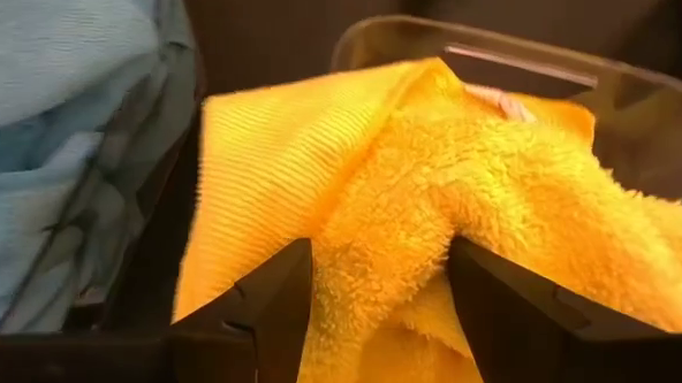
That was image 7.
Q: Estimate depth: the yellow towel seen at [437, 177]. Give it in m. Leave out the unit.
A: 0.104
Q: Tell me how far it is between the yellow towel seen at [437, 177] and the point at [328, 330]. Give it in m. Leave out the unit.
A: 0.052
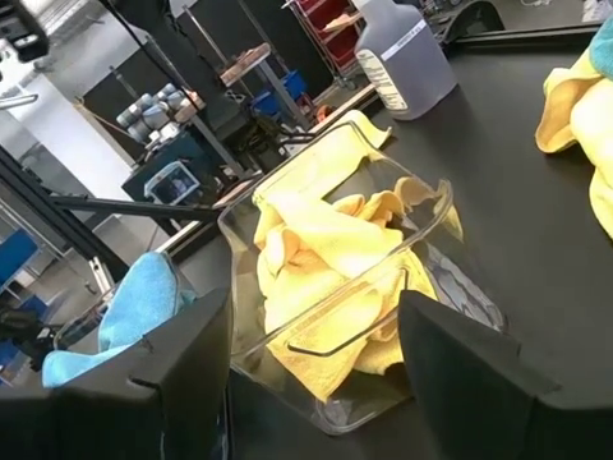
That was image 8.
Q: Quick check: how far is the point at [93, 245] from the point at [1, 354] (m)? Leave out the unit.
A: 3.632
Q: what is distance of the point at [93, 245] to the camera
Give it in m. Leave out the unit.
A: 0.740
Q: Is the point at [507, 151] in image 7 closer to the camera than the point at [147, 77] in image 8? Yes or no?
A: yes
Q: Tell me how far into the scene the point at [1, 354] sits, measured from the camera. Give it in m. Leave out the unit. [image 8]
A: 3.379
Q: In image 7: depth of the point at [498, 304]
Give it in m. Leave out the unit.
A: 0.077
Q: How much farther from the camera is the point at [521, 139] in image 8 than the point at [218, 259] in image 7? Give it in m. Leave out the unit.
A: 0.317
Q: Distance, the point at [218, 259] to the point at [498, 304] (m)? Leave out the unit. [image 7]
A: 0.071
